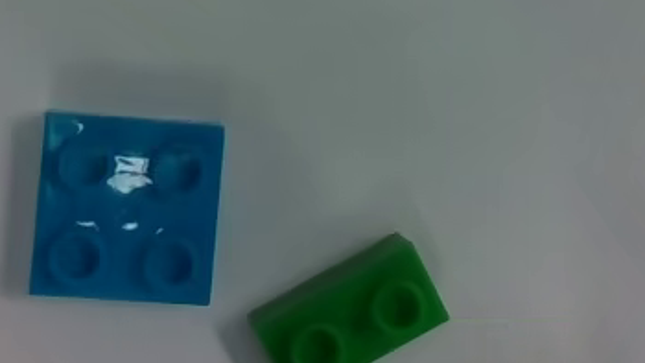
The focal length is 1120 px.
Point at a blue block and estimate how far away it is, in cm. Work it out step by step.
Position in the image: (128, 207)
Endpoints: (118, 300), (132, 116)
Apparent span = √((132 - 118)² + (300 - 116)²) = 185 px
Actual span ≈ 3.1 cm
Depth = focal length × actual span / apparent span = 1120 × 3.1 / 185 = 18.8 cm
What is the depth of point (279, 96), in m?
0.201
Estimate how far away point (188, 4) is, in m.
0.200
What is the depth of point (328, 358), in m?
0.194
